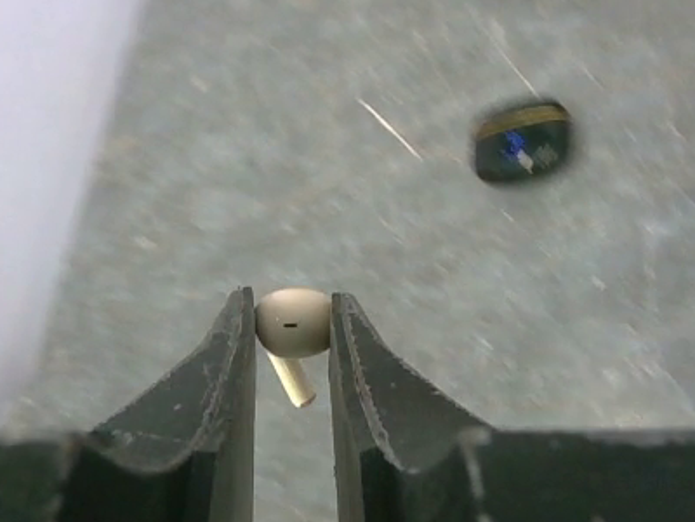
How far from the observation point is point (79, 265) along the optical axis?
640 millimetres

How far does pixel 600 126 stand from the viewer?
353mm

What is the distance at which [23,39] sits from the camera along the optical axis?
0.69 m

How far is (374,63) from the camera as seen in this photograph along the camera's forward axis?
46.6cm

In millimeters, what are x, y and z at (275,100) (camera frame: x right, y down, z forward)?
(-57, -126, 522)

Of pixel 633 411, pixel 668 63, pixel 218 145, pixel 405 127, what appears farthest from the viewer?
pixel 218 145

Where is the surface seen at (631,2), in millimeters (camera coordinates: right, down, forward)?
(151, -137, 360)

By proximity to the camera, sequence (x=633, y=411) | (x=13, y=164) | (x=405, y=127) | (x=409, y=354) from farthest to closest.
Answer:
(x=13, y=164) → (x=405, y=127) → (x=409, y=354) → (x=633, y=411)

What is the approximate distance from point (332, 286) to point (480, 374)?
11.7 centimetres

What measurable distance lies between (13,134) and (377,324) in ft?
1.62

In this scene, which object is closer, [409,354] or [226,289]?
[409,354]

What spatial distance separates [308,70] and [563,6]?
0.642 ft

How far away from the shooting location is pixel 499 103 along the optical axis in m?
0.39

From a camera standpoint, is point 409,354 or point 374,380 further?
point 409,354

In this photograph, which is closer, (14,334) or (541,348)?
(541,348)

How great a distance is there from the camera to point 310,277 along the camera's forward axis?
0.45 meters

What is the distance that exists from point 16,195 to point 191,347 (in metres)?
0.33

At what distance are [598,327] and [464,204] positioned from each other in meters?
0.10

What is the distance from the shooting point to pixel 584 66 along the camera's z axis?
367 millimetres

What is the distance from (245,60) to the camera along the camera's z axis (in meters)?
0.56

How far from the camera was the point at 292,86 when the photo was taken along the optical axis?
1.683 ft

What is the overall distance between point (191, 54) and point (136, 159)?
0.11 meters

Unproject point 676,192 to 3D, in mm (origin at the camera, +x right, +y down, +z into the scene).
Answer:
(152, -32, 322)
